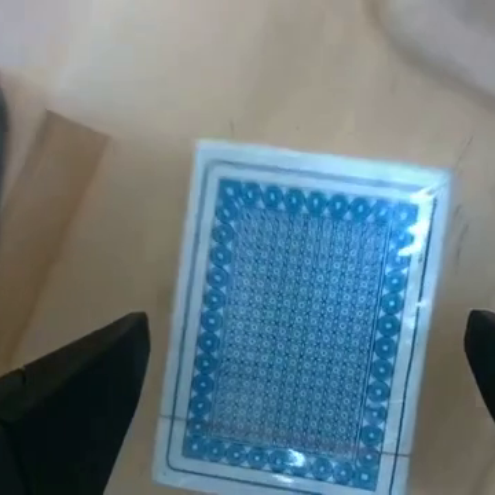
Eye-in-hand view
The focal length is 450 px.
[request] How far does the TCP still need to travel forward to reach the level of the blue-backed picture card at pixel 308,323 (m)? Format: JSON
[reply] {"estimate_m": 0.005}
